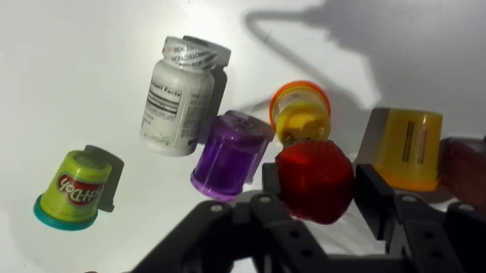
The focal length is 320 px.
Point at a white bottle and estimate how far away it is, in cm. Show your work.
Pixel: (180, 88)
Edges: (164, 154), (192, 42)
Size in pixels = √((192 - 164)² + (154 - 42)²) = 115 px
True size ≈ 8.6 cm
Distance = focal length × true size / size in pixels = 320 × 8.6 / 115 = 23.9 cm
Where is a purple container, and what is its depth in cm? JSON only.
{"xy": [241, 134], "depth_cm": 24.3}
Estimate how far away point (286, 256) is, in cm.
8.7
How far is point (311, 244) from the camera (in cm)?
9.3
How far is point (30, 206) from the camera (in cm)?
32.5
